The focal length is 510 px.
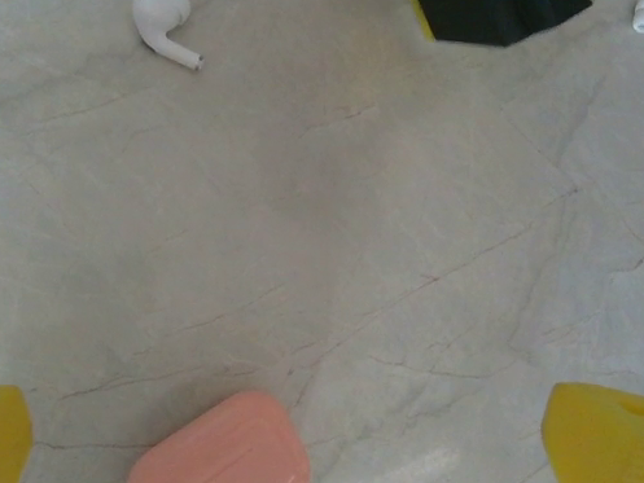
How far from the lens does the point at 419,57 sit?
237 millimetres

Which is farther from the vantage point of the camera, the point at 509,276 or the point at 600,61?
the point at 600,61

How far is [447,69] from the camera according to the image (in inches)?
9.54

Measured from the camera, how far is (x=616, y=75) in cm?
28.5

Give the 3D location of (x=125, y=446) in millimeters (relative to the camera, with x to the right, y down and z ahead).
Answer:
(-69, 72, 175)

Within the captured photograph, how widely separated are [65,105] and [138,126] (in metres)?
0.026

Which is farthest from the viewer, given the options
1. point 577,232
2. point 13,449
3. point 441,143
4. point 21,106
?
point 577,232

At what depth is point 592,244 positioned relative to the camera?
0.267 metres

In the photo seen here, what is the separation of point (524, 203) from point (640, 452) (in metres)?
0.193

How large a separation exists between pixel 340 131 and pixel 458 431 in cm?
13.9

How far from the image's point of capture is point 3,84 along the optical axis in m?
0.168

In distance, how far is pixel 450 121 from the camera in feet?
0.787

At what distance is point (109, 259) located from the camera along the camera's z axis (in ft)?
0.584

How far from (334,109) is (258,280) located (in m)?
0.080

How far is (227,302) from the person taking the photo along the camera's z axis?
7.61 inches

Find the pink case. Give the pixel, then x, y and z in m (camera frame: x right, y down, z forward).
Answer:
[218, 465], at (-0.035, 0.076, 0.172)

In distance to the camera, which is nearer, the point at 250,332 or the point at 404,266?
the point at 250,332

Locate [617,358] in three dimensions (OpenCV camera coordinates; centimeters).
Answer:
(14.6, 5.8, 26.6)
